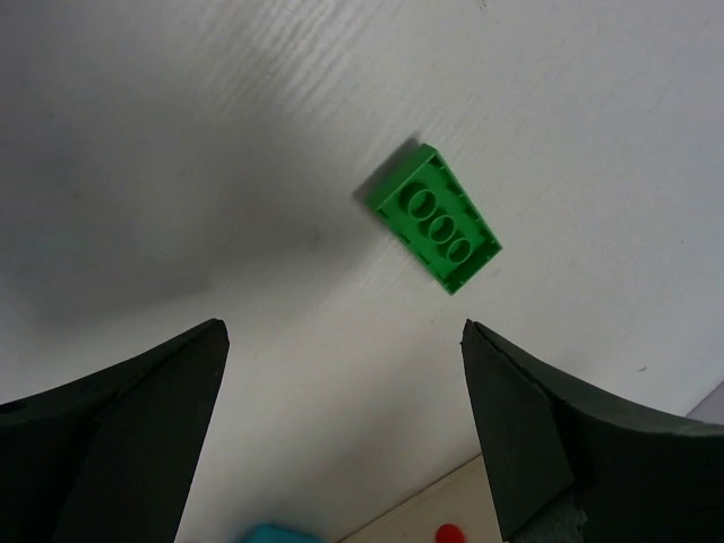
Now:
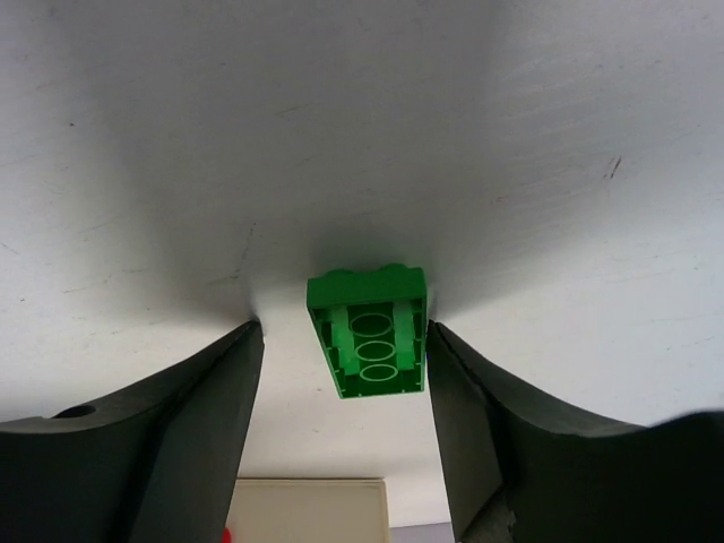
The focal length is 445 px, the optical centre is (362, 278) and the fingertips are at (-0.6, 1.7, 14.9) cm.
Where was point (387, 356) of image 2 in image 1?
[454, 230]
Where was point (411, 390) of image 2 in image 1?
[493, 253]
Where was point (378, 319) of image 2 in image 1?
[424, 195]
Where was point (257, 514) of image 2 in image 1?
[476, 499]
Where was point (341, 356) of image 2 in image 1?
[419, 250]
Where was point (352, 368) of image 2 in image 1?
[437, 258]
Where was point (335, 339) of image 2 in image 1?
[409, 235]
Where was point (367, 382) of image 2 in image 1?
[458, 267]
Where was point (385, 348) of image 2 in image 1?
[447, 222]
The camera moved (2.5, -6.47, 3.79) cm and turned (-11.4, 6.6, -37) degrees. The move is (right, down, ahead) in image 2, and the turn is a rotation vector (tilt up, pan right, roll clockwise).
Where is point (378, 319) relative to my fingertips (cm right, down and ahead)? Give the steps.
Same point in image 1: (424, 195)
Lens distortion: small
With the camera's turn undone = (424, 195) rotated by (11.4, -6.6, 37) degrees = (444, 148)
Shift in y = 148 - 319 = -171 px
Pixels from centre = 148 - 278 = -130 px
Depth = (focal length * move down - pixels from centre * move ahead) / shift = (445 * (-6.47) - (-130) * 3.79) / (-171) = (-2879.15 - (-492.7)) / (-171) = -2386.45 / (-171) = 14.0 cm
Right of the camera = (x - centre x) * depth / focal length = (378 - 362) * 14.0 / 445 = 0.5 cm
Down from the camera = (y - centre y) * depth / focal length = (319 - 278) * 14.0 / 445 = 1.3 cm
Offset = (right, down, depth) - fingertips = (0.5, 1.3, 14.0) - (-0.6, 1.7, 14.9) = (1.1, -0.4, -0.9) cm
Between the fingers? yes
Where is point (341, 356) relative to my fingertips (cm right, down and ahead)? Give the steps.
Same point in image 1: (419, 250)
Lens distortion: small
With the camera's turn undone = (419, 250) rotated by (11.4, -6.6, 37) degrees = (405, 191)
Shift in y = 191 - 356 = -165 px
Pixels from centre = 191 - 278 = -87 px
Depth = (focal length * move down - pixels from centre * move ahead) / shift = (445 * (-6.47) - (-87) * 3.79) / (-165) = (-2879.15 - (-329.73)) / (-165) = -2549.42 / (-165) = 15.5 cm
Right of the camera = (x - centre x) * depth / focal length = (341 - 362) * 15.5 / 445 = -0.7 cm
Down from the camera = (y - centre y) * depth / focal length = (356 - 278) * 15.5 / 445 = 2.7 cm
Offset = (right, down, depth) - fingertips = (-0.7, 2.7, 15.5) - (-0.6, 1.7, 14.9) = (-0.1, 1.0, 0.6) cm
Between the fingers? maybe
